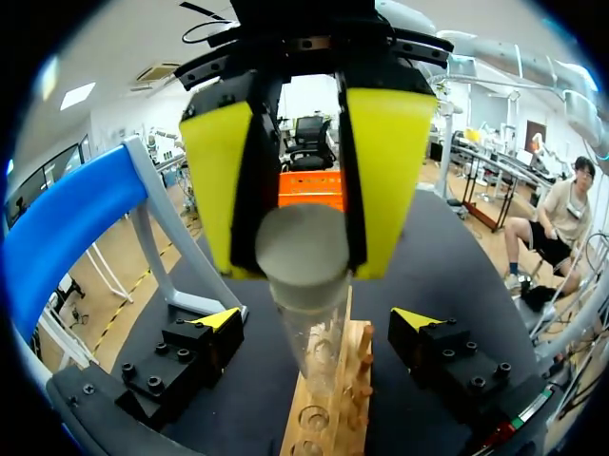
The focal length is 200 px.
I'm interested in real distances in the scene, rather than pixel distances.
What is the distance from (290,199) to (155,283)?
66.75 inches

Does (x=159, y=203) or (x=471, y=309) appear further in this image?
(x=471, y=309)

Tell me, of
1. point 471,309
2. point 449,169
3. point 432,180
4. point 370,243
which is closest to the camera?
point 370,243

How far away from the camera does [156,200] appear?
0.510 ft

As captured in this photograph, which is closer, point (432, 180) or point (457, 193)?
point (457, 193)

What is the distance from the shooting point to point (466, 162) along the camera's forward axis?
3054 mm

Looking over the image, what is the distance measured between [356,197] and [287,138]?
3.73 meters

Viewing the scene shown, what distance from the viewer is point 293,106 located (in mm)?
4234

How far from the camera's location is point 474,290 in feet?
0.87

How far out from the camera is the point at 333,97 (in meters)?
4.02

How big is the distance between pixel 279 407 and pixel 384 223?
224 mm

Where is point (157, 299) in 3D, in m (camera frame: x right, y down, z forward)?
(-0.299, 0.119, 0.285)

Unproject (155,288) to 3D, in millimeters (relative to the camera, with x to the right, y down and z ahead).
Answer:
(-1345, 432, 1282)

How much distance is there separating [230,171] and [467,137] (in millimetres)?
5150

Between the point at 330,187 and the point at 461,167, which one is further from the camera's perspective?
the point at 461,167

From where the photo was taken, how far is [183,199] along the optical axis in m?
2.88

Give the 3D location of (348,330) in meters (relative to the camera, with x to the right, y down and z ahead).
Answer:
(0.043, 0.115, 0.230)

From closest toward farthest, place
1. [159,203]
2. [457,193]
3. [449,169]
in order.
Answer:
[159,203] < [457,193] < [449,169]

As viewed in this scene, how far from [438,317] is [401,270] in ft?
0.37

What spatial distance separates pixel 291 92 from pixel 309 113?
741 mm

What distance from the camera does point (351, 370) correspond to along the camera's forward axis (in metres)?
0.18

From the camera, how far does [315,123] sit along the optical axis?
287.3cm

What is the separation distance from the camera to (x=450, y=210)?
19.60 inches
